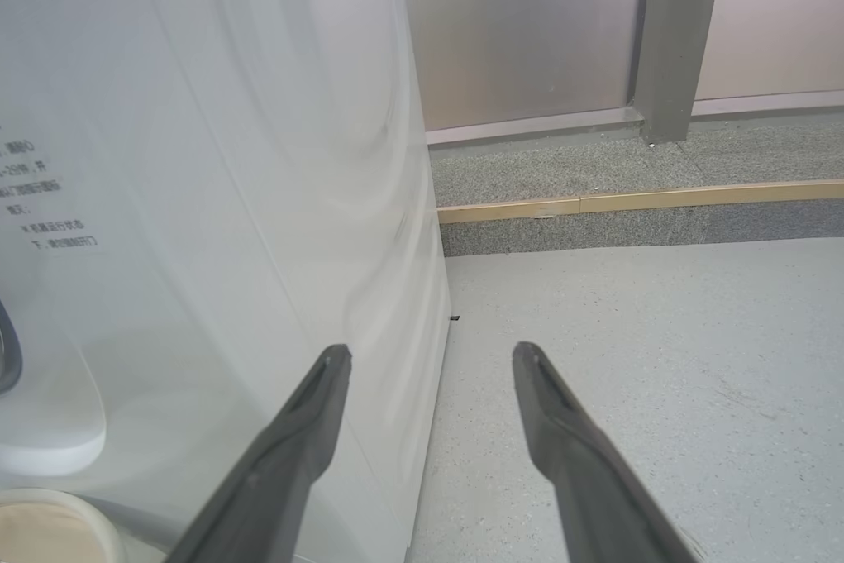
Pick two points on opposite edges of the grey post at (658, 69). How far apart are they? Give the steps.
Actual size: about 12.4 cm
Opposite edges: (636, 67), (699, 73)
Apparent size = sqrt((699 - 636)^2 + (73 - 67)^2) = 63 px
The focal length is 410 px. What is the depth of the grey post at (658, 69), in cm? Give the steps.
Depth = focal length * actual size / apparent size = 410 * 12.4 / 63 = 80.7 cm
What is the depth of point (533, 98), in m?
0.934
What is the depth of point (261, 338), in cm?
18.7
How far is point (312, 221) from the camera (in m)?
0.233
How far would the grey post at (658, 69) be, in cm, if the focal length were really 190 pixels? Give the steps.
Depth = focal length * actual size / apparent size = 190 * 12.4 / 63 = 37.4 cm
